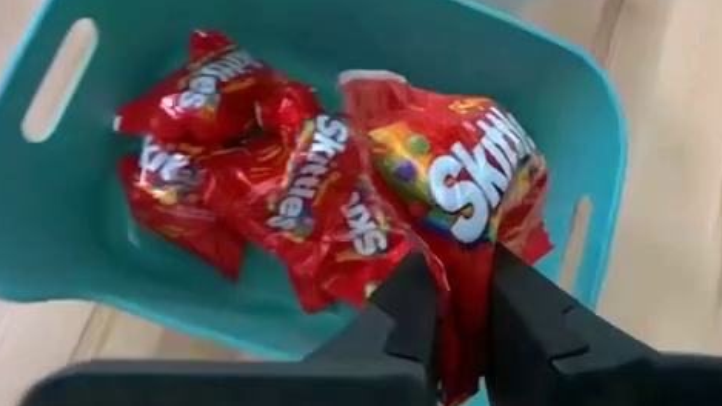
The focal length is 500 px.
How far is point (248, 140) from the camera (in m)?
0.211
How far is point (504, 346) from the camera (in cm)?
7.6
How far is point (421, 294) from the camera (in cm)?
7.7
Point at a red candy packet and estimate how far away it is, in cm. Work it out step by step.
Location: (159, 173)
Endpoints: (144, 141), (203, 258)
Apparent size = sqrt((203 - 144)^2 + (258 - 141)^2) = 131 px
Physical size: about 5.3 cm
Depth = focal length * physical size / apparent size = 500 * 5.3 / 131 = 20.2 cm
